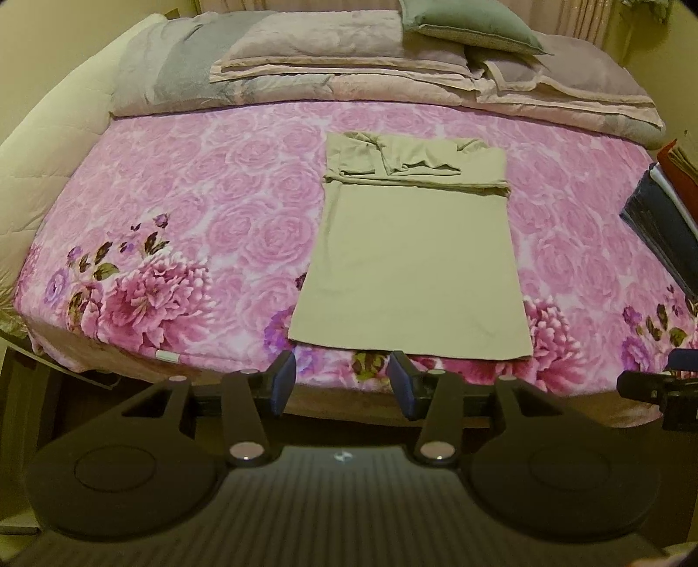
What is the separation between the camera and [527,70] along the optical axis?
645mm

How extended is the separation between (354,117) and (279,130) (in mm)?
191

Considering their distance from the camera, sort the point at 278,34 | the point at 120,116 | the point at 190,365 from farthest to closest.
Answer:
the point at 120,116 > the point at 278,34 > the point at 190,365

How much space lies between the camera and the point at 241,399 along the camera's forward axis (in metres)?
0.08

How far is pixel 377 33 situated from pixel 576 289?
78.8 centimetres

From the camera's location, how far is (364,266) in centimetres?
53.2

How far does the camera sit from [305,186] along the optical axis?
63.5cm

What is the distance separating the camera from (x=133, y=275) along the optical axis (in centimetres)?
53.6

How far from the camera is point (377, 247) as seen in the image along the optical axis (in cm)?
55.1

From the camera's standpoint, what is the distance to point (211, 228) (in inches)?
23.16

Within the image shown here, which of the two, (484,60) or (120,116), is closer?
(484,60)

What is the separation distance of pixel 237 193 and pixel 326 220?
21.0cm

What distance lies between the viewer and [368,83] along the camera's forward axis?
2.428 ft

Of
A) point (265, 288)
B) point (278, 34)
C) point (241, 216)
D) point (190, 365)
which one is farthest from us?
point (278, 34)

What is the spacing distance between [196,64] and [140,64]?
252 mm

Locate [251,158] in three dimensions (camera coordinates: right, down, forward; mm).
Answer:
(-214, -283, 686)

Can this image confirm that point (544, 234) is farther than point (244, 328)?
Yes

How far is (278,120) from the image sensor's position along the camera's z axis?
759 millimetres

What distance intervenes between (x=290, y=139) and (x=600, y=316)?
2.536 ft

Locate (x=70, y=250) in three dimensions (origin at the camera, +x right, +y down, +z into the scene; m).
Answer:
(-0.675, -0.079, 0.588)

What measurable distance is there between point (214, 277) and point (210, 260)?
0.132 feet

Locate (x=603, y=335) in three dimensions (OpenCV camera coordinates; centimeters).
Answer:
(47.9, 9.8, 45.5)
